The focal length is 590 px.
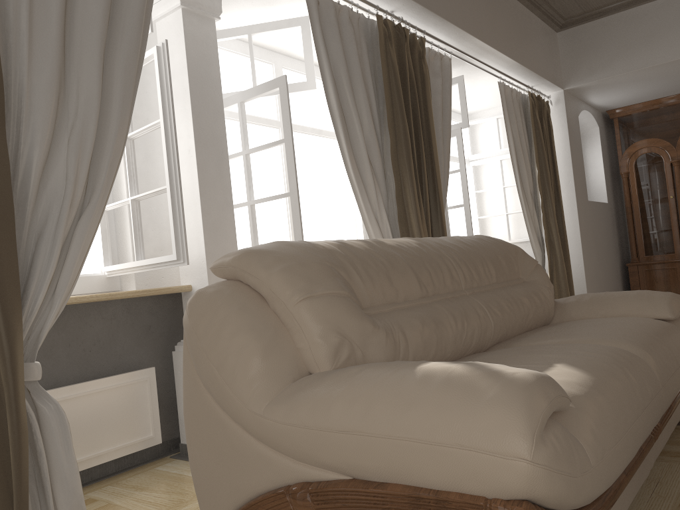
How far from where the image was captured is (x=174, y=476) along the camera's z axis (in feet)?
8.17

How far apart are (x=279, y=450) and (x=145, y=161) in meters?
1.98

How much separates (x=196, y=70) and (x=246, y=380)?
1.82 m

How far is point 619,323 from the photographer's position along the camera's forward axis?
2270 millimetres

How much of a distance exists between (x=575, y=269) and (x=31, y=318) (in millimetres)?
5025

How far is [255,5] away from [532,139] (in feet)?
10.0

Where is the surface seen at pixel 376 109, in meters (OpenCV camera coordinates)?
(0.20, -0.81, 3.27)

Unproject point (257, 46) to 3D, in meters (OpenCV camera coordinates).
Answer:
(-0.53, -1.34, 3.80)

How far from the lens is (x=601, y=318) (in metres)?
2.50

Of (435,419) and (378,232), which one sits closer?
(435,419)

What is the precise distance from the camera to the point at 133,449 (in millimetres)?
2593

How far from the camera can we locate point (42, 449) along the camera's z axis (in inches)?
65.9

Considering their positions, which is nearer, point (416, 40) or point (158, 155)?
point (158, 155)

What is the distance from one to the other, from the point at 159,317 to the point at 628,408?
214 cm

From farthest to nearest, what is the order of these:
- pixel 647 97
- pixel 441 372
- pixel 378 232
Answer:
pixel 647 97 > pixel 378 232 > pixel 441 372

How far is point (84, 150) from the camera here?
1.88 metres

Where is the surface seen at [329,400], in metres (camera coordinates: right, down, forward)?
(-0.02, 0.32, 1.29)

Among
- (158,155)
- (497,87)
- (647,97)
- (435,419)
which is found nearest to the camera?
(435,419)

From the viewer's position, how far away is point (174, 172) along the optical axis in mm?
2356

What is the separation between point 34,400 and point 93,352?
92 cm

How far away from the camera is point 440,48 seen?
3.99 m

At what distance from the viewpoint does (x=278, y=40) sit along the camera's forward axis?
3770 millimetres
